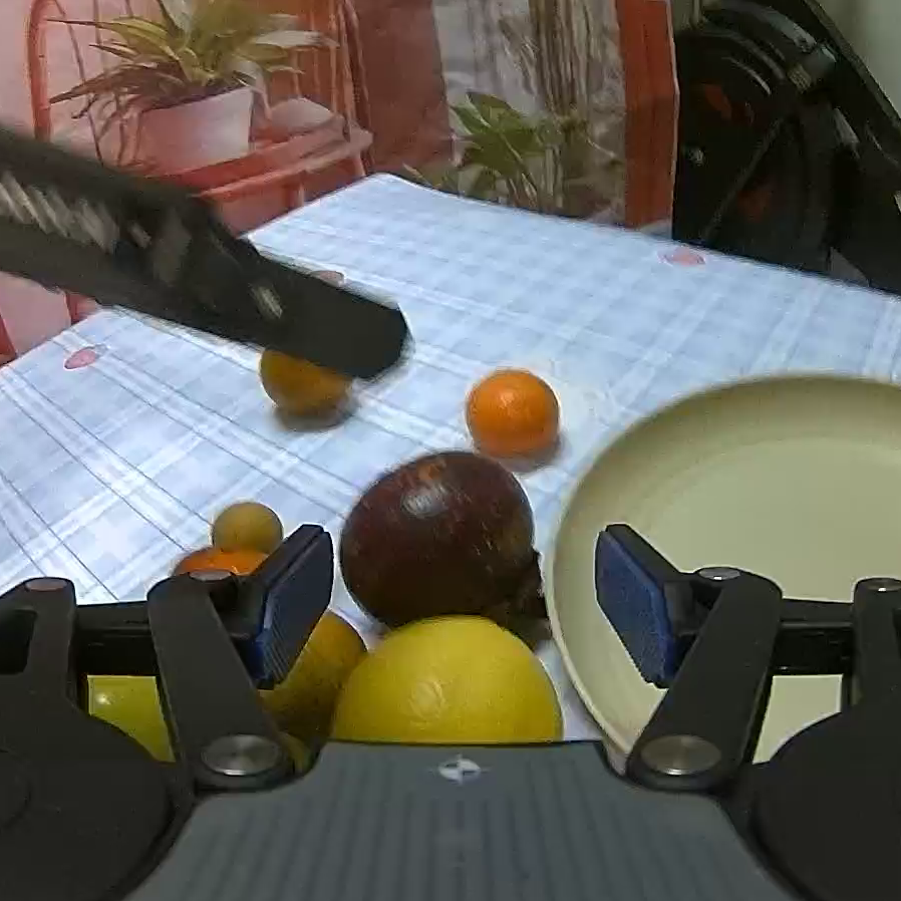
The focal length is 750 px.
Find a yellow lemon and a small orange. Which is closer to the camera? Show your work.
Yellow lemon: pixel (444, 677), depth ~ 15.4 cm
Small orange: pixel (512, 410), depth ~ 28.5 cm
Compare the depths: 15.4 < 28.5
Closer to the camera: yellow lemon
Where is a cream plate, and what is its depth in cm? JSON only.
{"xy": [813, 483], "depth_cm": 25.0}
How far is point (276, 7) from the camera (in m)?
0.809
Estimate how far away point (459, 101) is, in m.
0.966
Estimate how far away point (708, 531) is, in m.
0.241
